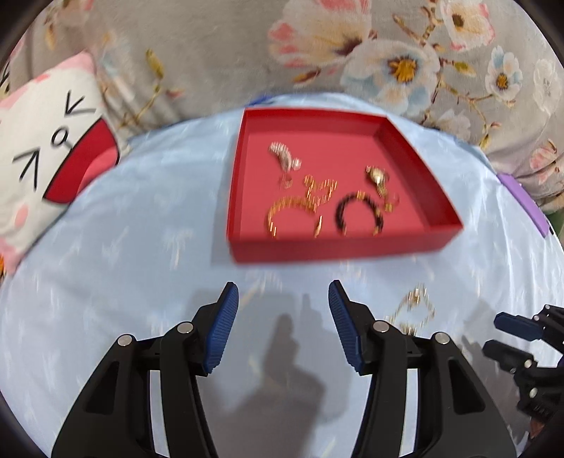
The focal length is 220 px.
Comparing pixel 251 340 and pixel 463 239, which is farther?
pixel 463 239

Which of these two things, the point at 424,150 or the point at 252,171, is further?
the point at 424,150

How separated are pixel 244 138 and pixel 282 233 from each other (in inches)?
6.12

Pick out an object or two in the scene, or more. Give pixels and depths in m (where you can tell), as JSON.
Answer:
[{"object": "black bangle", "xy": [356, 211]}, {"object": "dark pendant", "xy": [412, 310], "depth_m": 0.164}, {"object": "gold bangle", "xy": [282, 215]}, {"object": "red tray", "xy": [243, 175]}, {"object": "white cat-face cushion", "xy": [46, 148]}]

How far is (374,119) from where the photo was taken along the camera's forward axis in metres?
0.315

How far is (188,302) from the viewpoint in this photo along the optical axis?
0.547 feet

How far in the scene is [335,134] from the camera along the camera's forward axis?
33.9 cm

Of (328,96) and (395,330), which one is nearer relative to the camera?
(395,330)

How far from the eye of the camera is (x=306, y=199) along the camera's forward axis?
24.9cm

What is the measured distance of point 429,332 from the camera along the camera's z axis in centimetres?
14.7

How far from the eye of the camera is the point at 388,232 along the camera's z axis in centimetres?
16.5

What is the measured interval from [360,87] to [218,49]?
0.281 meters

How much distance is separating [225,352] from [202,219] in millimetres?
148

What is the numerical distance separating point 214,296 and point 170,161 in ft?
0.758

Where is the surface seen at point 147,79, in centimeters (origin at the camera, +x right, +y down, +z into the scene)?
(-26.7, -29.5, 28.9)

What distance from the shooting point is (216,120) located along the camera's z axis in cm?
36.3

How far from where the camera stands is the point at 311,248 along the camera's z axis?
175mm

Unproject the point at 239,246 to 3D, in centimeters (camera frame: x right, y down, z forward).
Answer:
(-3.3, 1.4, 16.7)
